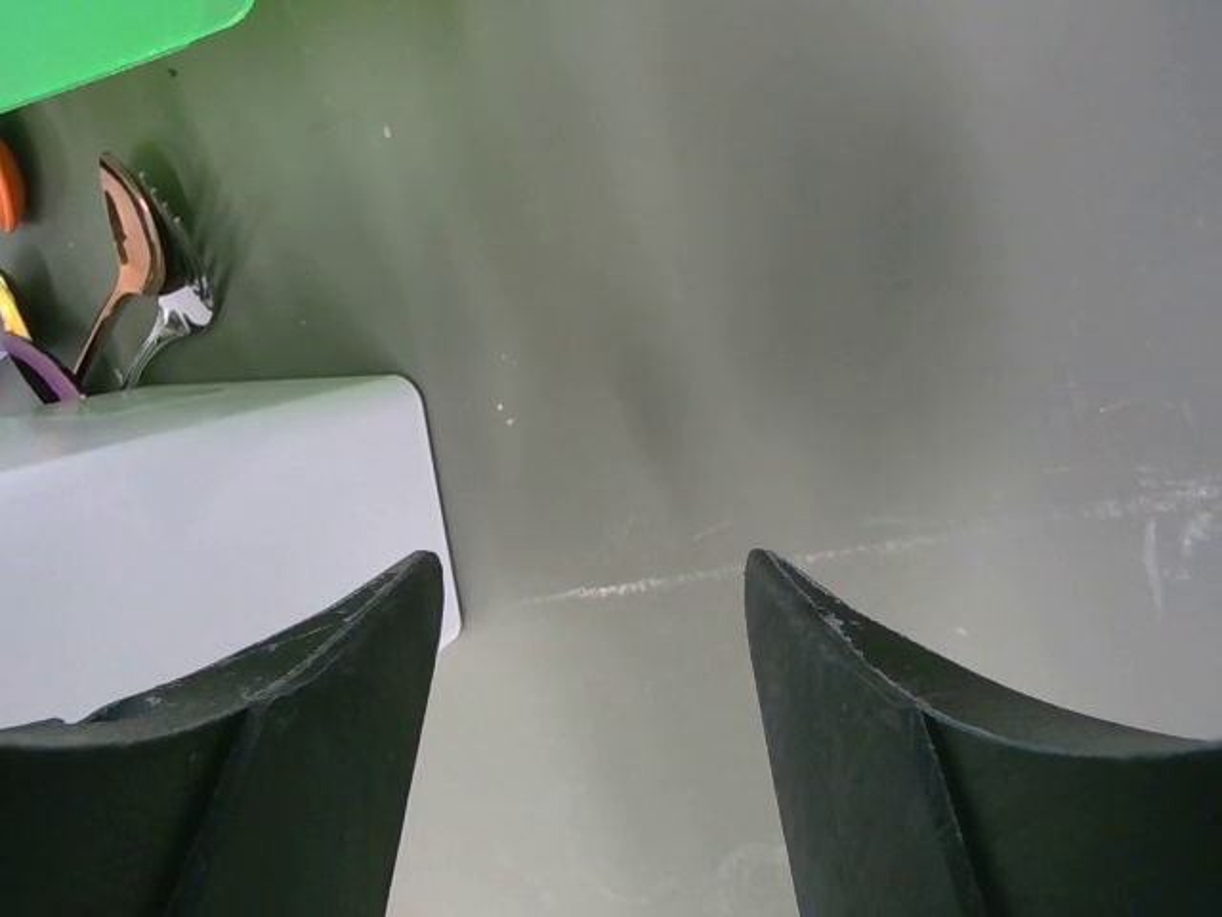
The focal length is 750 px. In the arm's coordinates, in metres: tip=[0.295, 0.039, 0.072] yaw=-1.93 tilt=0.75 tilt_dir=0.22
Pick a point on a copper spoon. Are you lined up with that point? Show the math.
Copper spoon: at (128, 211)
Where the gripper would land if lowered straight down: (695, 488)
Error right in the image ~ -0.194 m
Error up in the image ~ 0.073 m
Image right, in the arm's axes = (cos(yaw), sin(yaw)) = (cos(-1.93), sin(-1.93)) = (-0.352, -0.936)
Image up, in the arm's axes = (-sin(yaw), cos(yaw)) = (0.936, -0.352)
Move = error right * image right + error up * image up = -0.194 * (-0.352, -0.936) + 0.073 * (0.936, -0.352) = (0.137, 0.156) m
Goal = tip + move = (0.295, 0.039) + (0.137, 0.156) = (0.432, 0.195) m
Distance to move = sqrt(0.137**2 + 0.156**2) = 0.208 m
Lined up (within 0.02 m)? 0.208 >= 0.02, so no
